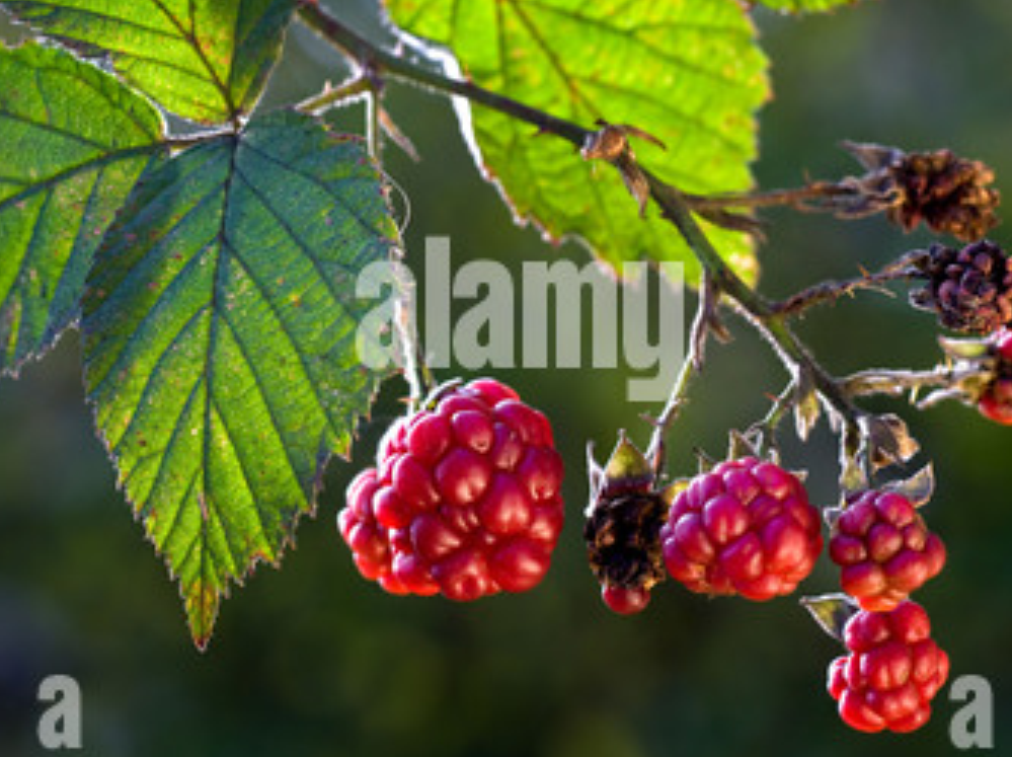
* **width across the green leaf located at (235, 345) (cm):** 2.5
* **length of the dried bud located at (624, 521) (cm):** 1.3
* **the green leaf located at (235, 345) end-to-end length (cm):** 4.4
